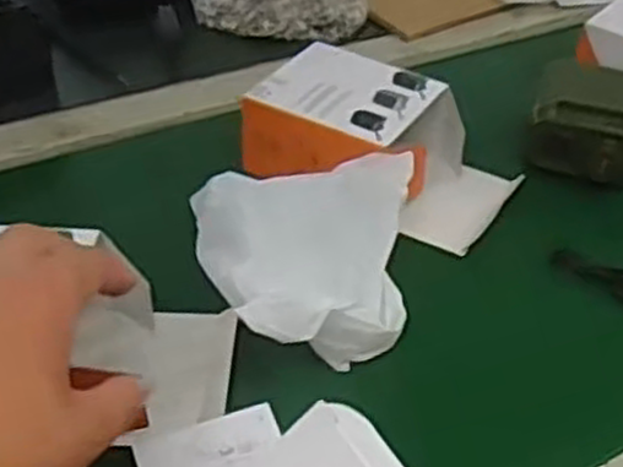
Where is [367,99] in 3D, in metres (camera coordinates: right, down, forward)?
(0.039, -0.092, 0.626)

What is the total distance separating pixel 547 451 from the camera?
0.58m

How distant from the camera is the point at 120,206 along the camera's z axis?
2.769 feet

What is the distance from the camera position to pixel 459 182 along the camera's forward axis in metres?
0.65

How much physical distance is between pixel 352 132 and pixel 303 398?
17.3cm

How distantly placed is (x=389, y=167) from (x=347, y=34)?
0.904ft

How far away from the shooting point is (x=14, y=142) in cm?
68.3

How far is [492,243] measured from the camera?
1.992ft

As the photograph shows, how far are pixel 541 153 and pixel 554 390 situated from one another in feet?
0.61

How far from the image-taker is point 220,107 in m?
0.73

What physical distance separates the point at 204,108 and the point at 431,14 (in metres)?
0.28

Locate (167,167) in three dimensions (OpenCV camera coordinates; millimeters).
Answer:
(-129, -61, 855)

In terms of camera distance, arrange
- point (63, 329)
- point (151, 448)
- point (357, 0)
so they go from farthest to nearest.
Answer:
point (357, 0) > point (151, 448) > point (63, 329)

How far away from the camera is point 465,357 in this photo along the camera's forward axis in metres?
0.59

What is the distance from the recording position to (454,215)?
0.62m

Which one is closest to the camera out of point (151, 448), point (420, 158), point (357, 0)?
point (151, 448)

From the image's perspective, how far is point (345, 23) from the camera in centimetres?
81.7

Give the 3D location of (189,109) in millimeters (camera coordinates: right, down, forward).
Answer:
(-93, -96, 723)

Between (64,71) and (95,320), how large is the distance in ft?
0.94

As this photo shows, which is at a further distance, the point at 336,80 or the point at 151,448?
the point at 336,80

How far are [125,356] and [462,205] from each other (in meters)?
0.25

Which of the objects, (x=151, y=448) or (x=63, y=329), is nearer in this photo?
(x=63, y=329)

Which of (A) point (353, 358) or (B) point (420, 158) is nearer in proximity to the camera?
(A) point (353, 358)
